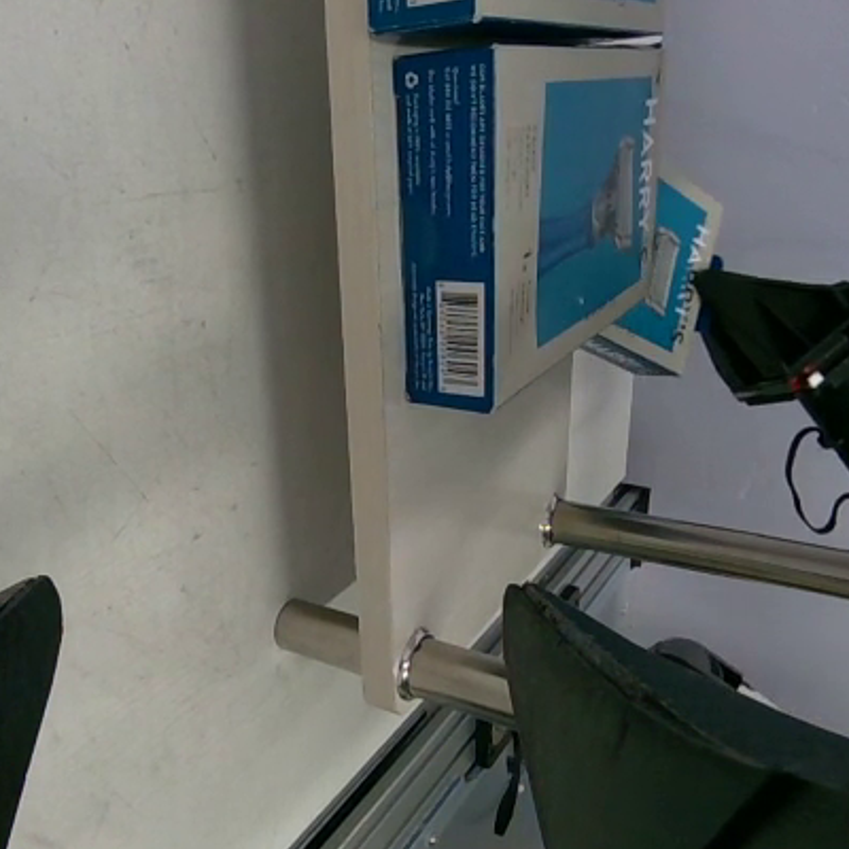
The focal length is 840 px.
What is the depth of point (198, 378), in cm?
30.4
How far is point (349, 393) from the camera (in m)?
0.295
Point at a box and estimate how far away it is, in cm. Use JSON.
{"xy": [525, 145], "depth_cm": 26.7}
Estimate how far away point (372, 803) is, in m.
0.500
